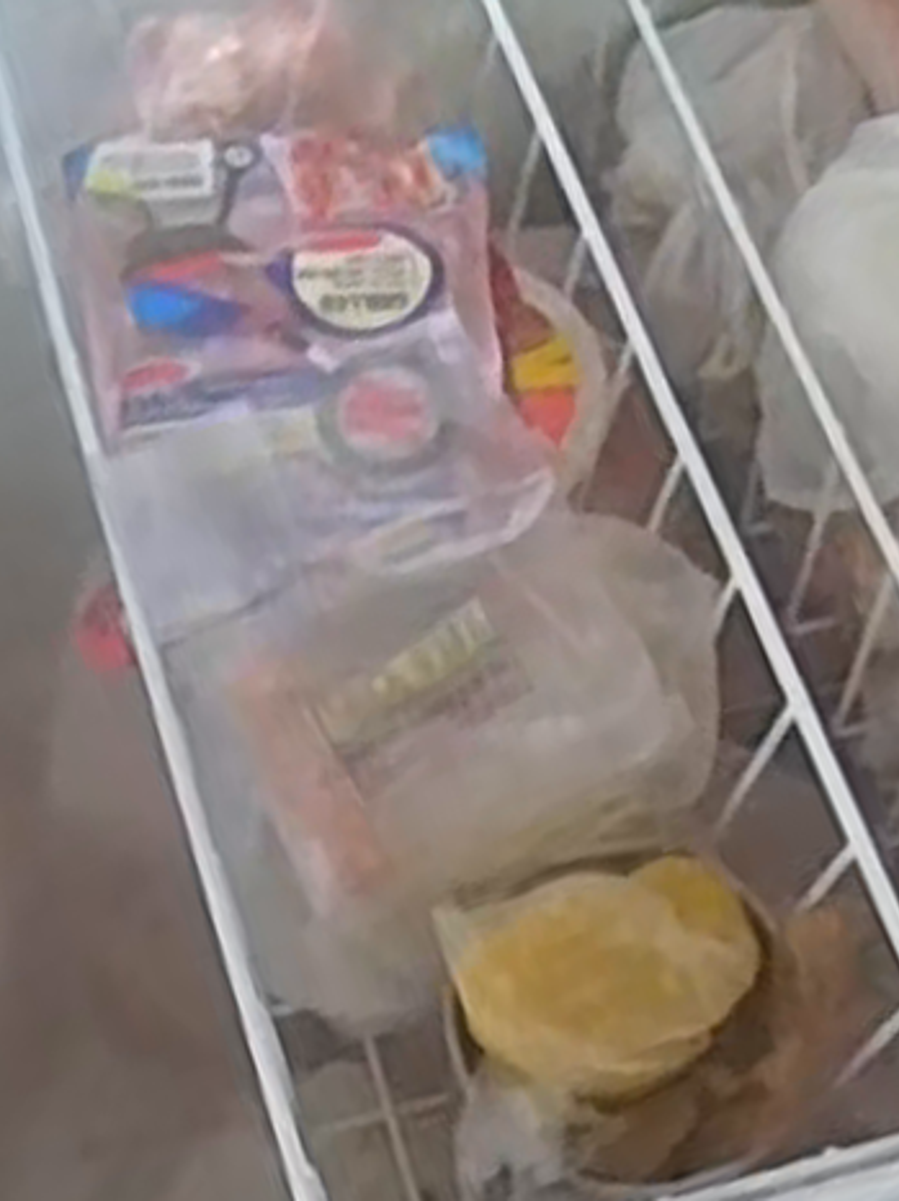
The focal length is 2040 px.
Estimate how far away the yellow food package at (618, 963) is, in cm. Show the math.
Edge pixels: (464, 1019), (760, 940)
True span ≈ 10.0 cm
Apparent span = √((760 − 464)² + (1019 − 940)²) = 306 px
Depth = focal length × true span / apparent span = 2040 × 10.0 / 306 = 66.7 cm
